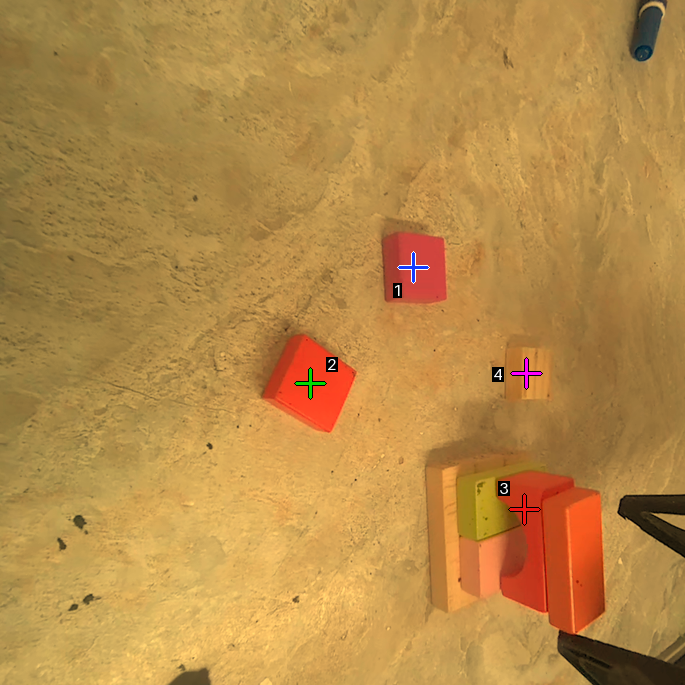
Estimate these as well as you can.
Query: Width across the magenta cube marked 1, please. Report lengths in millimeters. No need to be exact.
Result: 32 mm.
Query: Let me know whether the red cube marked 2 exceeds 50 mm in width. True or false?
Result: False.
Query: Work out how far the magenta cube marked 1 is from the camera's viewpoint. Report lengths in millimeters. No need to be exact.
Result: 241 mm.
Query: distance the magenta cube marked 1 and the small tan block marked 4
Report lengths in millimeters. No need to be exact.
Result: 102 mm.
